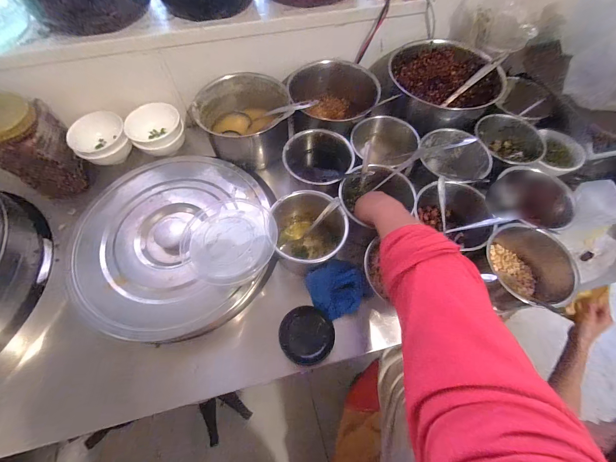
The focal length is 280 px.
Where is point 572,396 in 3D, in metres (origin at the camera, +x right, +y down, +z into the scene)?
(0.646, 0.403, 0.691)

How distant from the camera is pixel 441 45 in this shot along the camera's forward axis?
2.104 ft

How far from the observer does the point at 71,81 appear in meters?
0.661

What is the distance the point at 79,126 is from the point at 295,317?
622mm

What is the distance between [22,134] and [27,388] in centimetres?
44.5

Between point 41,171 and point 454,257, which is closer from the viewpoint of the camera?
point 454,257

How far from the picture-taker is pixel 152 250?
1.718 feet

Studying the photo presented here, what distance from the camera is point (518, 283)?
51.0cm

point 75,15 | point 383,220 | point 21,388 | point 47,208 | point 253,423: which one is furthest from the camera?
point 253,423

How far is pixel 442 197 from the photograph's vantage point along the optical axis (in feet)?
1.709

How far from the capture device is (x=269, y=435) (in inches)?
41.08

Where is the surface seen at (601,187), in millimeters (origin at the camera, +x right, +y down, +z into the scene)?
(491, -73, 473)

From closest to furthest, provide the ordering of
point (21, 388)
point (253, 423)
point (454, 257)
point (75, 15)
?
point (454, 257), point (21, 388), point (75, 15), point (253, 423)

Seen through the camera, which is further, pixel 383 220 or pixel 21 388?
pixel 21 388

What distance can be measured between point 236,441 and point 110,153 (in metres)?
1.047

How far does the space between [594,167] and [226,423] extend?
1.355 m

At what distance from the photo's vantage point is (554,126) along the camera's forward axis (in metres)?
0.616

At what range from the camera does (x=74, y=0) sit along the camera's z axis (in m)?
0.494

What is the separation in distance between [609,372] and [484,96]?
1398mm

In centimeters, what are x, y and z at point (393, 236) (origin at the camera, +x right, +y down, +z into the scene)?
(10.8, 0.7, 35.6)

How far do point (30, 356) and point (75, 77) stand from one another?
0.605 m

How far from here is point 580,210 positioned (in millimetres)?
483

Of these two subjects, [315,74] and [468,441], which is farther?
[315,74]
